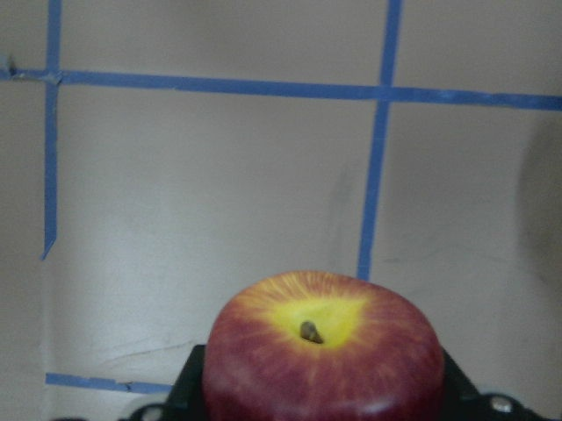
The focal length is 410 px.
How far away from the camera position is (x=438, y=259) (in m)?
0.299

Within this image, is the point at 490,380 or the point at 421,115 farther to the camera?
the point at 490,380

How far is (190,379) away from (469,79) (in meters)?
0.263

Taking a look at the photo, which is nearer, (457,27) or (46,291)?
(457,27)

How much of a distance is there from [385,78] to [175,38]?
15.1 centimetres

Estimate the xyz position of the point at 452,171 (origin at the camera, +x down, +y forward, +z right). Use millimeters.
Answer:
(-28, 290, 120)

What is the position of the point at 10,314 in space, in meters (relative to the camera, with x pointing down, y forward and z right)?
(0.084, 0.327, -0.220)

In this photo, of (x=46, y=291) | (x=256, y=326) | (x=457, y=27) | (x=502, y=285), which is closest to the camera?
(x=256, y=326)

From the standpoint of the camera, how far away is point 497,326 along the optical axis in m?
0.302

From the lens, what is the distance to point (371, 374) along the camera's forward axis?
116 mm

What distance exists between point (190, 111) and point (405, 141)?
15.5 cm

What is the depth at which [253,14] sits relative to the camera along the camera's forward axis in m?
0.285

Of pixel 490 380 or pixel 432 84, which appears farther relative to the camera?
pixel 490 380

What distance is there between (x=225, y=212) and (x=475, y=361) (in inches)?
8.63

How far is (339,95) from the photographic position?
28.8 centimetres

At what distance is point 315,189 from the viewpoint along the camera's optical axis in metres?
0.298

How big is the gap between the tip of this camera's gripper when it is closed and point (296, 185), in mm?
158

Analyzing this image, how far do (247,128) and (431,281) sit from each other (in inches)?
6.92

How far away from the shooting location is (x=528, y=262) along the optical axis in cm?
29.5

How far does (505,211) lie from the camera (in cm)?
29.1

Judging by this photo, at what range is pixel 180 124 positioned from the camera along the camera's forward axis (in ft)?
0.978

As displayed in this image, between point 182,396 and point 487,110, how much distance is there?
0.269 m

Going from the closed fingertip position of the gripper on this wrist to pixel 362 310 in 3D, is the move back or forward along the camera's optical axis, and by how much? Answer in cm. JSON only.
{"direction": "back", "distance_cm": 1.8}

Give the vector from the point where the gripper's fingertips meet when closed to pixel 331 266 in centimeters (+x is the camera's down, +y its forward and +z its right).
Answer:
(-1.6, 14.5, 2.5)

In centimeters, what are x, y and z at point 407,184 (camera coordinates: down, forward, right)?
(-1.9, 29.3, 9.0)

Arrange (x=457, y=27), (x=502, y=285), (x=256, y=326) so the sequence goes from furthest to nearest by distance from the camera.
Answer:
(x=502, y=285)
(x=457, y=27)
(x=256, y=326)

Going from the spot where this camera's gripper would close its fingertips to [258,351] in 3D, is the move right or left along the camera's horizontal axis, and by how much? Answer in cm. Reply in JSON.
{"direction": "left", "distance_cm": 1.9}
